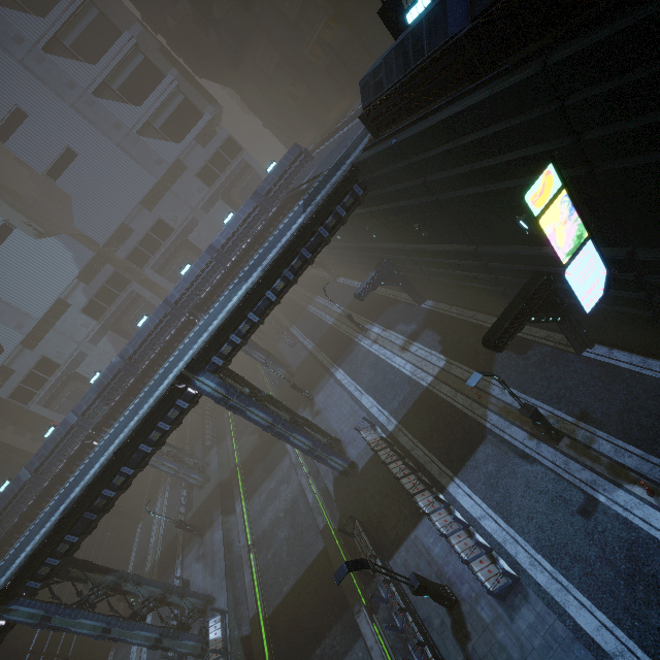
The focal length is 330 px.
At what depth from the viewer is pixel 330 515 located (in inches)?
826

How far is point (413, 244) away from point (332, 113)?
30.2 m

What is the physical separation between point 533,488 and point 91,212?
56.2m

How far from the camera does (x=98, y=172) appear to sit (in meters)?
44.2

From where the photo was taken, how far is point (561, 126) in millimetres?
7750

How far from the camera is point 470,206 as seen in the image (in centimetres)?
1248

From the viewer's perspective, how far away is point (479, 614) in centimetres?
1191

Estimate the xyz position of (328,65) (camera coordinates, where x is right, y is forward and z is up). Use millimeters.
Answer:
(-160, 34094, 27328)

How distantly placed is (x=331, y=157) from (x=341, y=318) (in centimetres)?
1646

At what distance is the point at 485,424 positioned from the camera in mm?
16062

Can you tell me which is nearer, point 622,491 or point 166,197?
point 622,491

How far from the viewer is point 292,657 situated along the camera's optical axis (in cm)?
1716

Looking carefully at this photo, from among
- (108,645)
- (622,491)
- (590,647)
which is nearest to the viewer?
(590,647)

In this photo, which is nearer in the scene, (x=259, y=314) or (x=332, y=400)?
(x=259, y=314)

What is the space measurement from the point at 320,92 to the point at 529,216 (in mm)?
37993

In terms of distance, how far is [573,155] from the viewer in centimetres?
812

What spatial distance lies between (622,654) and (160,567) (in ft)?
112

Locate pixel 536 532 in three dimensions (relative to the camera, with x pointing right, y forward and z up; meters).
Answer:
(7.59, 12.12, -7.44)

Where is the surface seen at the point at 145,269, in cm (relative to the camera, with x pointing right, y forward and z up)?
(-2733, 4900, 896)

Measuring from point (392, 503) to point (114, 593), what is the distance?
1758 centimetres

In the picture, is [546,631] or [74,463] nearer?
[546,631]

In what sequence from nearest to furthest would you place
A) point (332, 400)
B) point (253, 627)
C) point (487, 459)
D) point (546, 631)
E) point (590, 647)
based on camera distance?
point (590, 647), point (546, 631), point (487, 459), point (253, 627), point (332, 400)

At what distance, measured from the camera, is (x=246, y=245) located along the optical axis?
29016 millimetres
